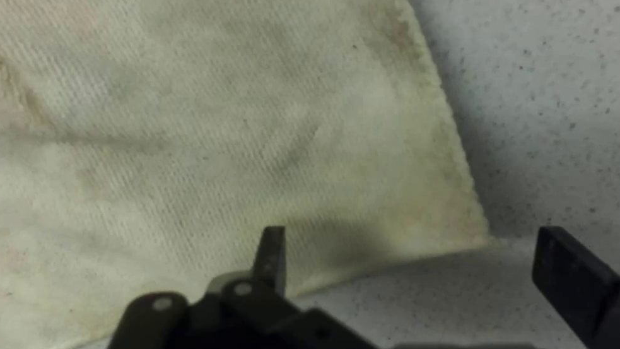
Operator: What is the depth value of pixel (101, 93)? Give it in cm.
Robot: 17.6 cm
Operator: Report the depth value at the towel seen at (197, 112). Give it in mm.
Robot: 177 mm
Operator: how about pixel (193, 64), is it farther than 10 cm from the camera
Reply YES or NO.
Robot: YES
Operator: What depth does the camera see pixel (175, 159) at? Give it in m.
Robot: 0.185 m
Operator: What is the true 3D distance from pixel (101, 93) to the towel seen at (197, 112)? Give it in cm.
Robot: 3.7 cm
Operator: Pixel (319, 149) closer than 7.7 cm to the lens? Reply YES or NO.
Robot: NO
